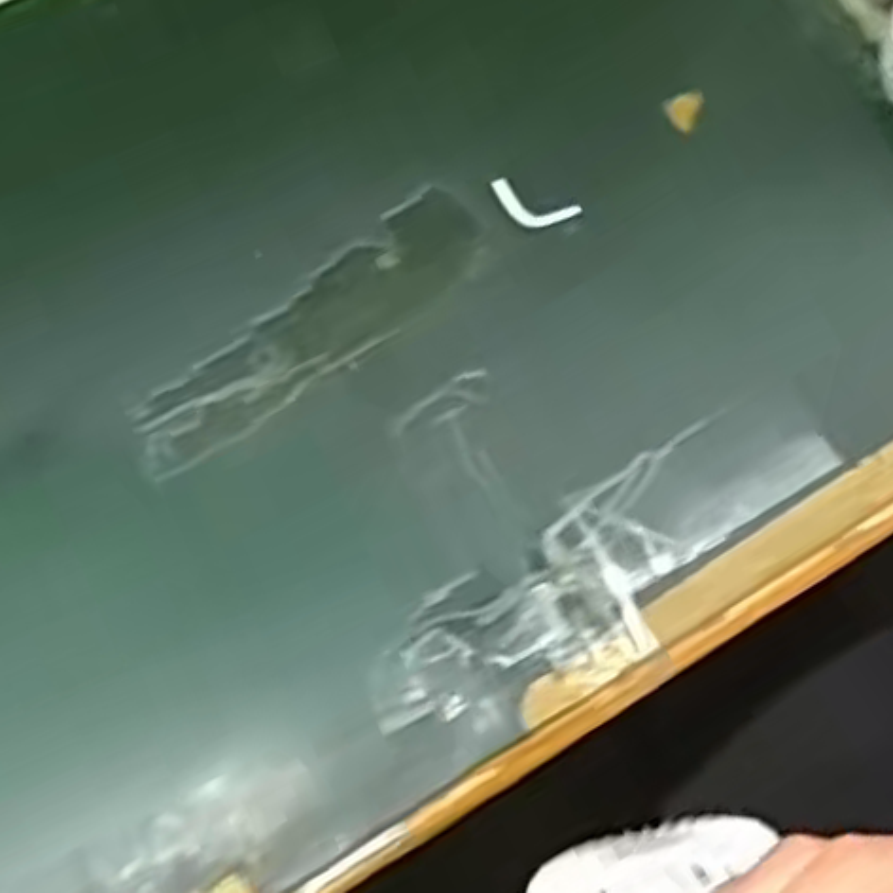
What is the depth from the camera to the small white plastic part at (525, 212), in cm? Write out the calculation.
Edge pixels: (489, 183), (581, 217)
Real size across the line of sight ≈ 4.1 cm
Size in pixels = √((581 - 489)² + (217 - 183)²) = 98 px
Focal length ≈ 1230 px
Depth = focal length × real size / size in pixels = 1230 × 4.1 / 98 = 51.5 cm
